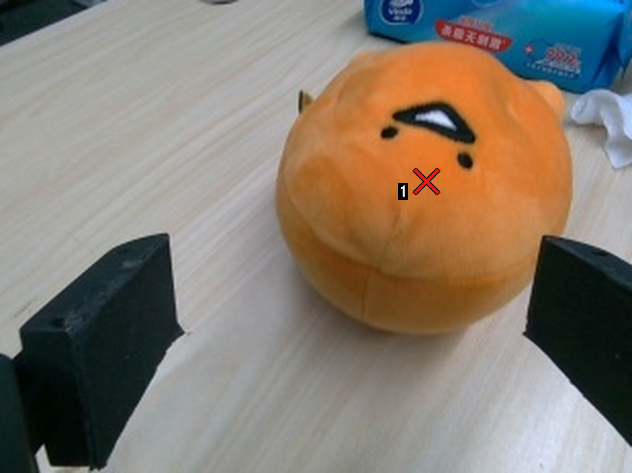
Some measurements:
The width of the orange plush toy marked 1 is 11.2cm.
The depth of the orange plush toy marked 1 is 14.1cm.
